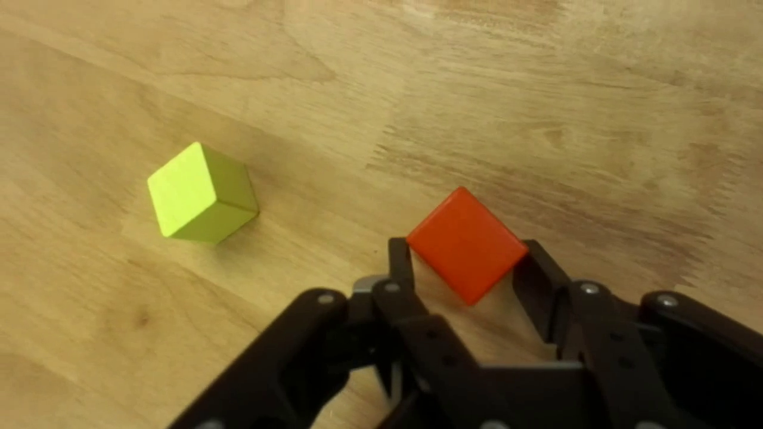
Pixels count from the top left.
After a pan to centre the green block seen at x=199, y=186 that stops halfway, on which side of centre does the green block seen at x=199, y=186 remain, right or left?

left

Suppose the photo fades out column by column, beginning on the right. Is the green block seen at x=199, y=186 gone before the middle of the picture?

no

